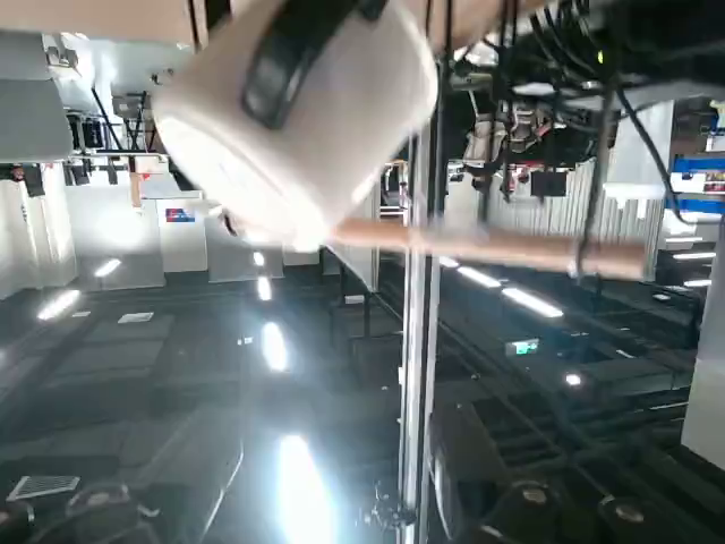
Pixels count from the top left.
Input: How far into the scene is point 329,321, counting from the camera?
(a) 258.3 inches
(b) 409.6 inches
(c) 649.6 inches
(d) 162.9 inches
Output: a
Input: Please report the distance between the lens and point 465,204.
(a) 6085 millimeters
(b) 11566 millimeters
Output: a
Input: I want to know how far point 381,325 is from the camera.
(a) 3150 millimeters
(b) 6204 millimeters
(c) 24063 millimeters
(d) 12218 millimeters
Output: b
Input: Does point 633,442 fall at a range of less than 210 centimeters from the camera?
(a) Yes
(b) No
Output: b
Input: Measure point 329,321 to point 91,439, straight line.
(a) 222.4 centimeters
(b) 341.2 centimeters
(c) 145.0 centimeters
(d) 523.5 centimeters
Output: b
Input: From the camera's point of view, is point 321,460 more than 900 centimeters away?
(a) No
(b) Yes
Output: a
